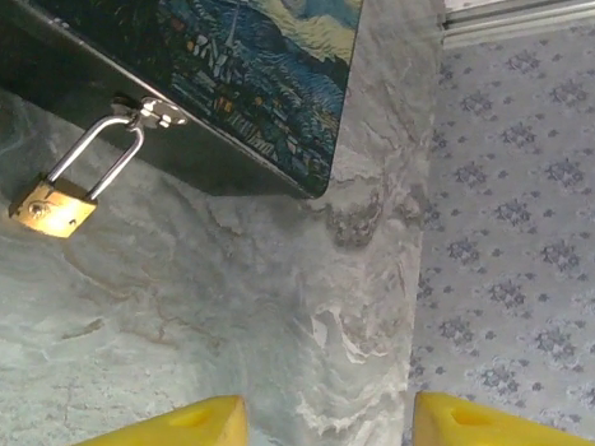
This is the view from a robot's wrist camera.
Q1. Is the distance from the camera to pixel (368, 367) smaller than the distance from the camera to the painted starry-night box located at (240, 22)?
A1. No

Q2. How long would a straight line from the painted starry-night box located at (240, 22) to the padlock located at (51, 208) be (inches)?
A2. 4.9 inches

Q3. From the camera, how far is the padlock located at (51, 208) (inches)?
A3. 9.3 inches

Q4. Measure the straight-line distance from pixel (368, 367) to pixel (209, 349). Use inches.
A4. 9.8 inches

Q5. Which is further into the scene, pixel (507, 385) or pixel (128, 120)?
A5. Pixel (507, 385)

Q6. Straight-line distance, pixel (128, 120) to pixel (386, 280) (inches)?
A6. 16.1 inches

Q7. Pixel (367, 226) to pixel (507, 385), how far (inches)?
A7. 12.4 inches

